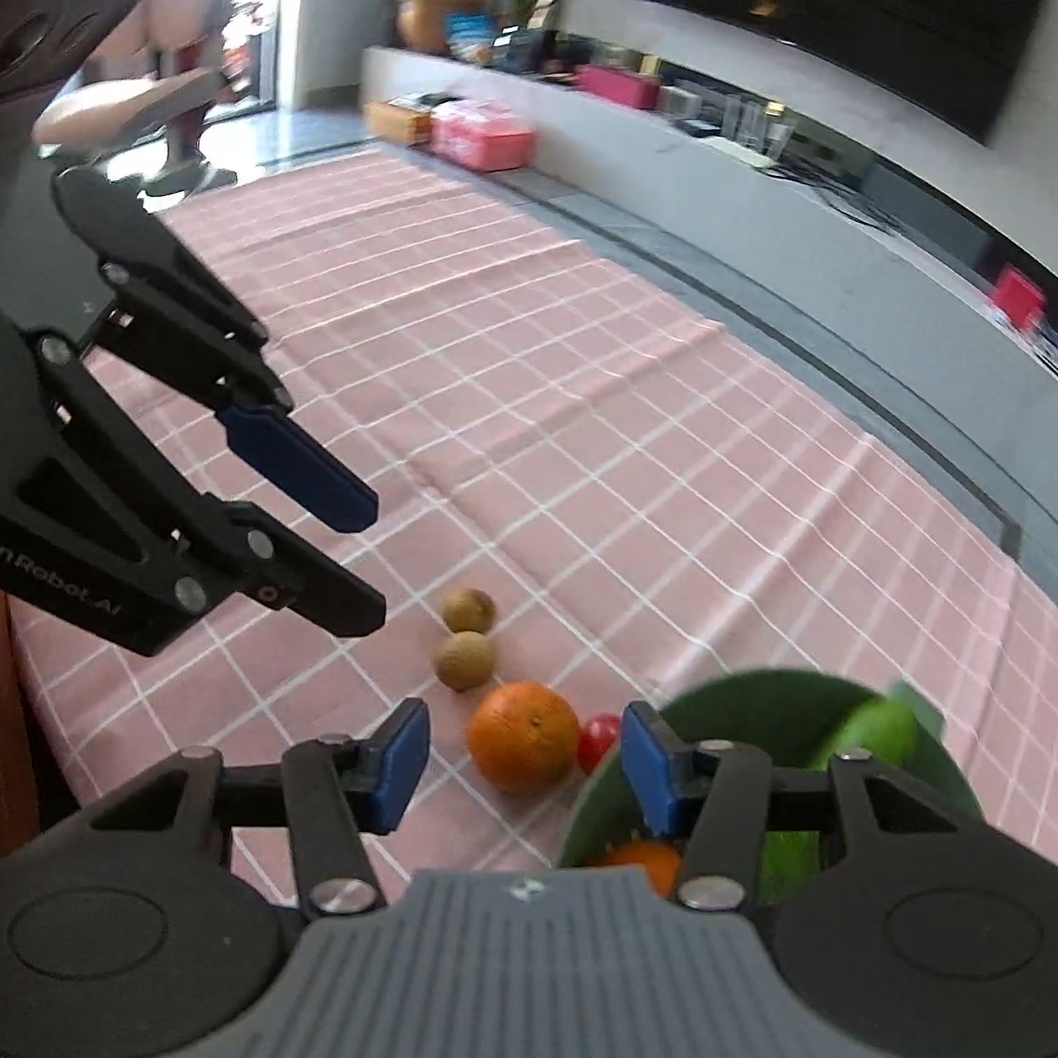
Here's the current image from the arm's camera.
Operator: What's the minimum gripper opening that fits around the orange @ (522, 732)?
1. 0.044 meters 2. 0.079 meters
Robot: 1
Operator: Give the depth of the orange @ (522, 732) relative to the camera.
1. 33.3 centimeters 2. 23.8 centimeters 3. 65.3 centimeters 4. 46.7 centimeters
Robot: 2
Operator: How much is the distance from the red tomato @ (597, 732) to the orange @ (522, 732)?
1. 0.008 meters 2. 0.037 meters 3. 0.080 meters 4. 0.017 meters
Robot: 2
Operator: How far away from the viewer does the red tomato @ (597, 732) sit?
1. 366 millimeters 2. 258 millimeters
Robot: 2
